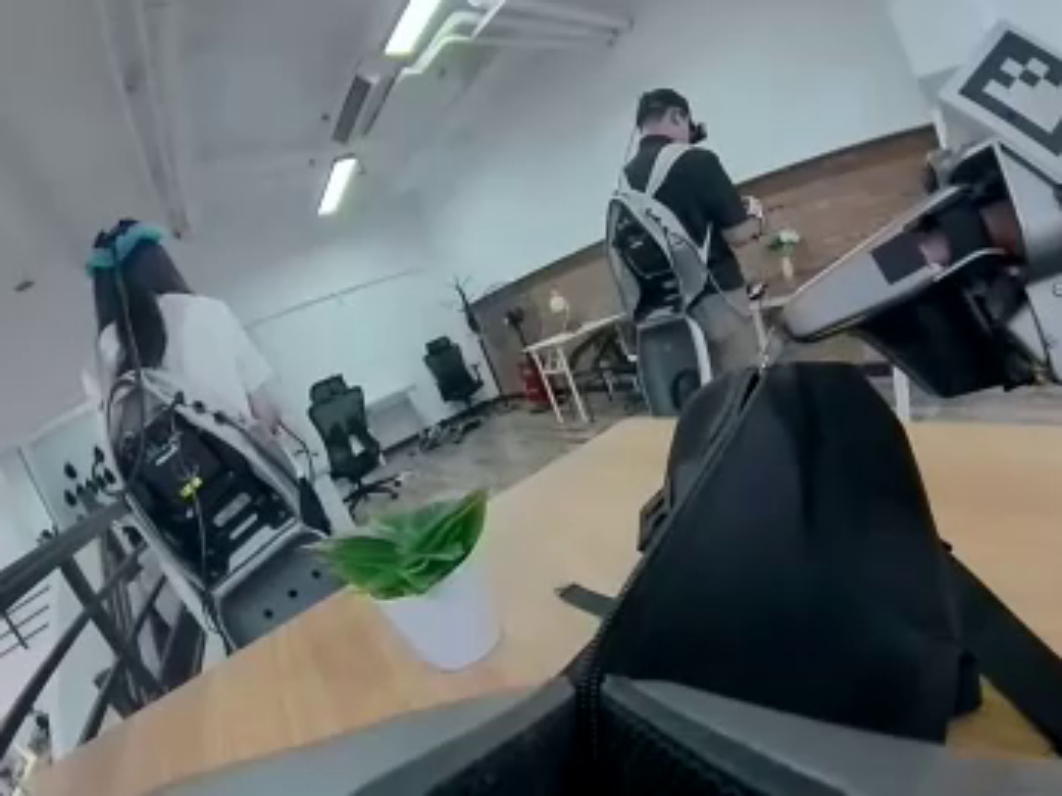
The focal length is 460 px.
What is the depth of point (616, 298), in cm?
388.1
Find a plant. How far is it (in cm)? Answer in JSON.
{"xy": [402, 555], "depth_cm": 35.1}
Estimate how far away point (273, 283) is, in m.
4.695
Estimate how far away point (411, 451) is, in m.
5.257
